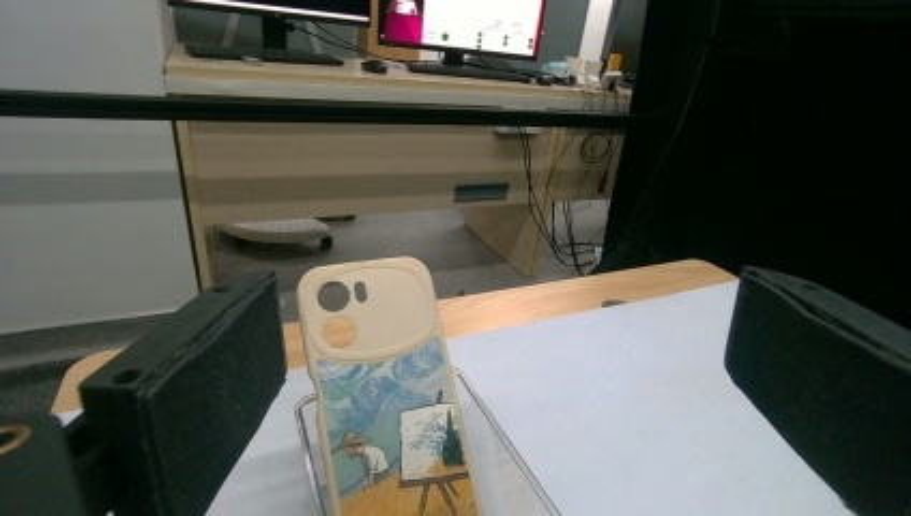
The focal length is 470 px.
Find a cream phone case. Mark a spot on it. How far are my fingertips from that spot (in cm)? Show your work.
Where the fingertips would meet: pixel (496, 288), depth ≈ 11.4 cm
Cream phone case: pixel (383, 396), depth ≈ 25.8 cm
Forward = object depth - fingertip depth = 25.8 - 11.4 = 14.4 cm
Right of the fingertips ≈ -5.0 cm
Down from the fingertips ≈ 7.0 cm
Straight-line distance = √(forward² + right² + down²) = √(14.4² + (-5.0)² + 7.0²) = 16.8 cm
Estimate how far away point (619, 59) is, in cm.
185.8
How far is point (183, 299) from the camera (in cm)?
135.4
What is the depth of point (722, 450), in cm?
35.1
